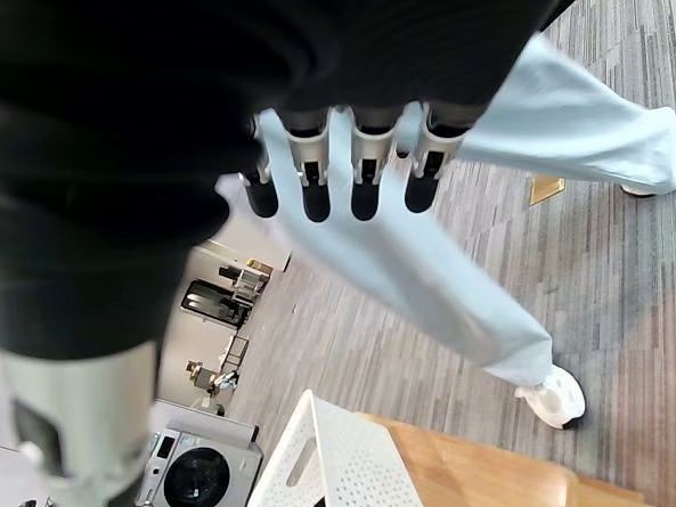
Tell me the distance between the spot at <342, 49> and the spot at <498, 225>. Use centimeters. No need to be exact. Straight line: 124 cm.
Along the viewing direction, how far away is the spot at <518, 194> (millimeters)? Estimated at 1182 mm.
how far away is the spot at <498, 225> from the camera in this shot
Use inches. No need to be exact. 47 in, roughly.
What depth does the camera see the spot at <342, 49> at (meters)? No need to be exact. Its depth is about 0.06 m.
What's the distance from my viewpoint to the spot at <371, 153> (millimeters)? Around 160 mm.
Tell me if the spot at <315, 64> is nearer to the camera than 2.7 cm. Nope.
